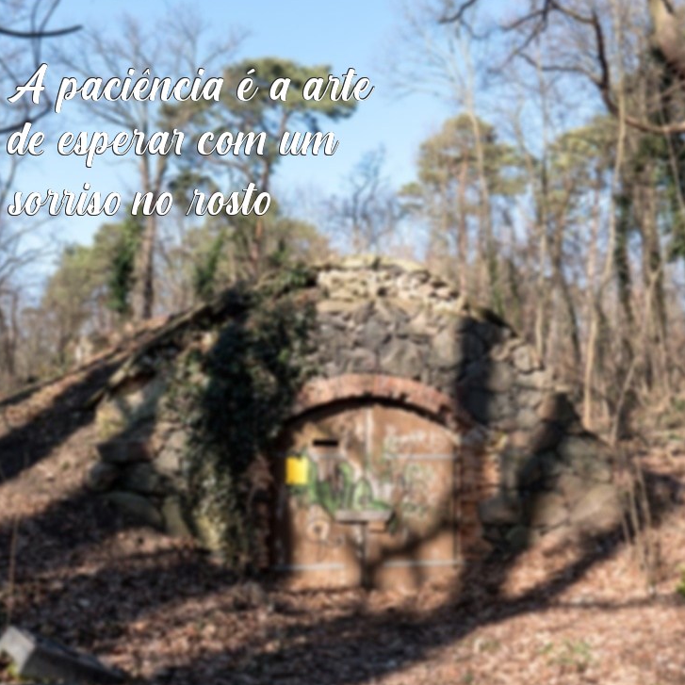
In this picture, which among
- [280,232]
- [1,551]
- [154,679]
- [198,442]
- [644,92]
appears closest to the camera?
[154,679]

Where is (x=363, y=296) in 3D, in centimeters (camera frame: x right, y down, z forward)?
(27, -61, 1235)

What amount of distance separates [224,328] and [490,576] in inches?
181

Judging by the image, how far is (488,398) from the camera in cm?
1211

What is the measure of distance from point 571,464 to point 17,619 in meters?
7.06

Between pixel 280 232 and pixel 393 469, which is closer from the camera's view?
pixel 393 469

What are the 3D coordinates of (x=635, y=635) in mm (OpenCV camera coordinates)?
(2533, 2534, 8095)

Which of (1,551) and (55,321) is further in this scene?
(55,321)

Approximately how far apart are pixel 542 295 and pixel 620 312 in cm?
212

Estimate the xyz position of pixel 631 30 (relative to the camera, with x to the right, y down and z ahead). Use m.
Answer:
(5.48, -5.91, 17.92)

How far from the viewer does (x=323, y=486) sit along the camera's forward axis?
11.9 meters

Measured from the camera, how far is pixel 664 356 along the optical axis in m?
16.4

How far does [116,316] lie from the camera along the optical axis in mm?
30349

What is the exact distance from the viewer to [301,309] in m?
12.2

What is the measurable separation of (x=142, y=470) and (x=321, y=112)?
19098mm

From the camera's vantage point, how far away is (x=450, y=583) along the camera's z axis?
11674mm

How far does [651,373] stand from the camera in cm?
1824

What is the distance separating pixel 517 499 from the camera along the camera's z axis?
1200 cm

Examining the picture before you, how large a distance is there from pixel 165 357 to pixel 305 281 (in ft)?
6.92

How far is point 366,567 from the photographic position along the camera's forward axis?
38.9 ft

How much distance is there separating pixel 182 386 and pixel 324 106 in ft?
60.3

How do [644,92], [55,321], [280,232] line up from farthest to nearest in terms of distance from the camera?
[55,321] → [280,232] → [644,92]
